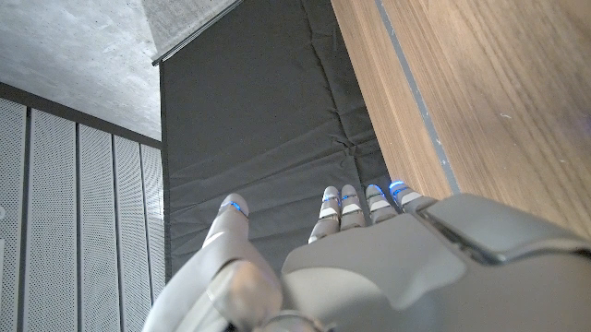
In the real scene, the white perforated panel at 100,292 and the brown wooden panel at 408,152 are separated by 64.9 in, point to point.
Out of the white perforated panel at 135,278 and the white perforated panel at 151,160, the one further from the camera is the white perforated panel at 151,160.
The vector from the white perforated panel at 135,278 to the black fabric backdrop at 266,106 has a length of 54.7 in.
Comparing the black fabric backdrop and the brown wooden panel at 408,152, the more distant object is the black fabric backdrop.
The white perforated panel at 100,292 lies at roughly 45.2 in from the camera.
